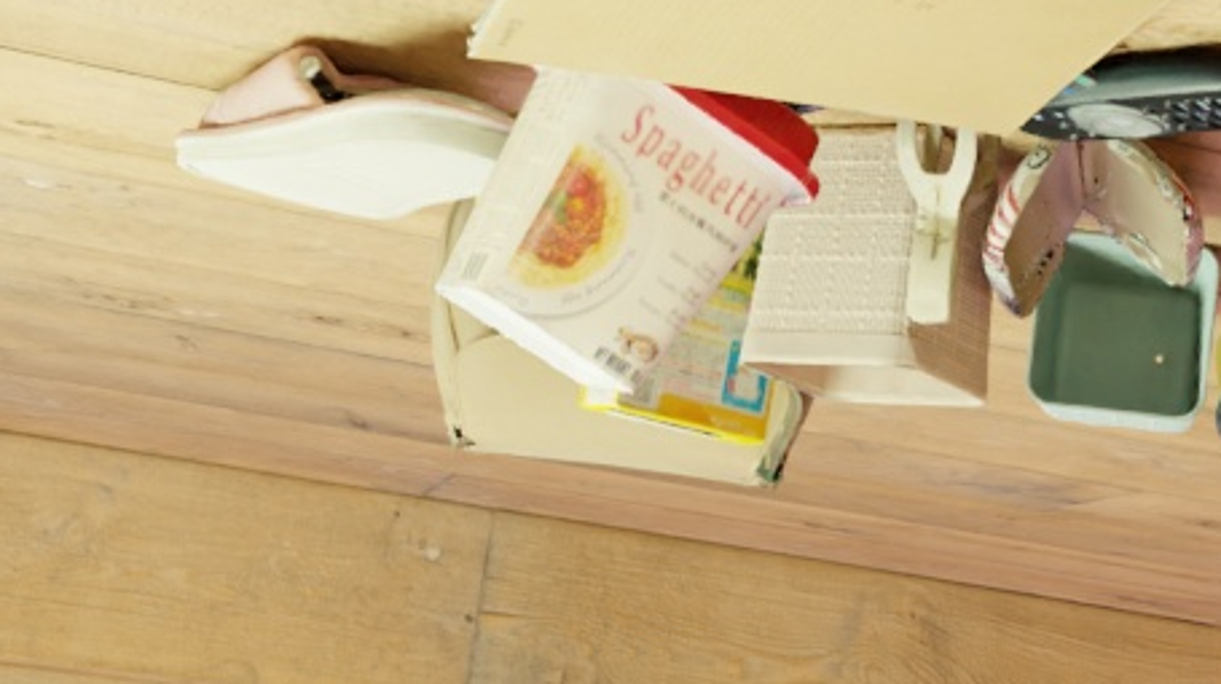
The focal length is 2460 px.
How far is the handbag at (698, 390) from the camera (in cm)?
122.1
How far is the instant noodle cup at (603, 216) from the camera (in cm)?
96.0
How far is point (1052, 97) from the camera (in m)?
0.949
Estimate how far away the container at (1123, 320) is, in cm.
127.0
